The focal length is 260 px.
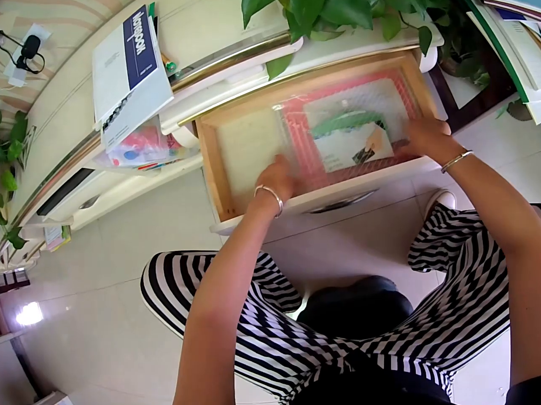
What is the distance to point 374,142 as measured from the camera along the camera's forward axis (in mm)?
477

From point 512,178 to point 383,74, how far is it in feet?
1.815

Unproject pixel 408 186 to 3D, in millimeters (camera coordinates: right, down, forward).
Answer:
(372, -45, 633)

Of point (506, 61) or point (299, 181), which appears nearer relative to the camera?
point (506, 61)

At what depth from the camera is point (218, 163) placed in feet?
1.879

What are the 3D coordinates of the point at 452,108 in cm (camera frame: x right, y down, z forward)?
(42.8, -23.4, 48.0)

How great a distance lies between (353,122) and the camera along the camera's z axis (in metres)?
0.488

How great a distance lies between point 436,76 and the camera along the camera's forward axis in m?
0.492

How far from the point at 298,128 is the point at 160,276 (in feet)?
1.291

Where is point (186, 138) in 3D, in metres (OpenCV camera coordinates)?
(-0.189, -0.138, 0.543)

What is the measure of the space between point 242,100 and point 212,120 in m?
0.087

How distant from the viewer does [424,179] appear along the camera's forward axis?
63.1 cm

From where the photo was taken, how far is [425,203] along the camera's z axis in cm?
62.7

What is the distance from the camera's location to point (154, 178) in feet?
2.441

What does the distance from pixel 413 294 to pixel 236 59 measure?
714mm

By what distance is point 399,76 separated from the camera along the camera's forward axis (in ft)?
1.569

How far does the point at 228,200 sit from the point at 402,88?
0.462 meters

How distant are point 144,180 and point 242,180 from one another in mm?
365

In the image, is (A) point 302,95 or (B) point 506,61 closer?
(B) point 506,61

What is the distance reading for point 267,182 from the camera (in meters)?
0.444
